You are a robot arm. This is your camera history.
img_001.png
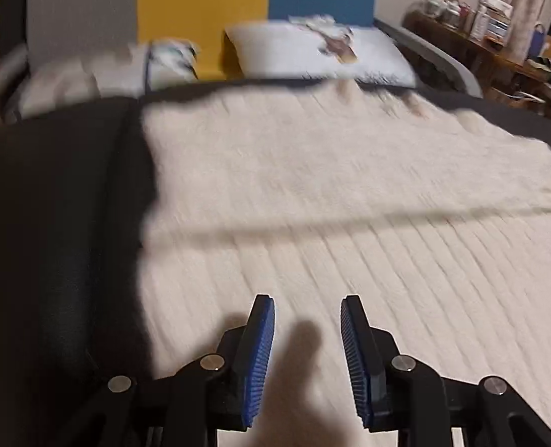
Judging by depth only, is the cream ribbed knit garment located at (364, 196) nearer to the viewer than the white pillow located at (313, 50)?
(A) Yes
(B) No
(A)
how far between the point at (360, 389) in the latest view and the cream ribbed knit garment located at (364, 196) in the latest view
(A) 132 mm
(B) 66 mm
(A)
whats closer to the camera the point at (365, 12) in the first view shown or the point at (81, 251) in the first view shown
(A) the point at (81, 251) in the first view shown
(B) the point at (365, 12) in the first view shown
(A)
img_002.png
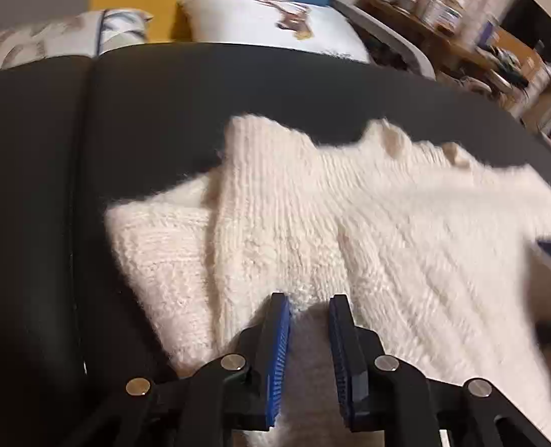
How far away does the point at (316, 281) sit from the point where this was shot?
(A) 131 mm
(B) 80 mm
(A)
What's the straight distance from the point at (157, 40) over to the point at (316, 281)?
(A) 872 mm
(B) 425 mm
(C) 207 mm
(A)
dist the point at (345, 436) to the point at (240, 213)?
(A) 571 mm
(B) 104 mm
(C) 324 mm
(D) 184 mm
(B)
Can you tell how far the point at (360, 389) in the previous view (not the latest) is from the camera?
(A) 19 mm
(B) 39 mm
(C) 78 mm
(C)
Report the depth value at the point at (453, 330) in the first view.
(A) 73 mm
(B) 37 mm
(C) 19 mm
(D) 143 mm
(D)
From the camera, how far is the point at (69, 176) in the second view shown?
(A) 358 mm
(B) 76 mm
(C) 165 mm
(C)
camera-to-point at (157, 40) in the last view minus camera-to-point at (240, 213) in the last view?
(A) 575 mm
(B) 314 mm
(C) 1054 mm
(A)
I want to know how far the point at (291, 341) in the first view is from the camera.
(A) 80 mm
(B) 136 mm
(B)
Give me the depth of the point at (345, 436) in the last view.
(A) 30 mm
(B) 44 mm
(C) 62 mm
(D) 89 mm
(D)
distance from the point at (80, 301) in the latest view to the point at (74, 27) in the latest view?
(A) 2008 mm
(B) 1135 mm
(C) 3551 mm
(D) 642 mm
(D)
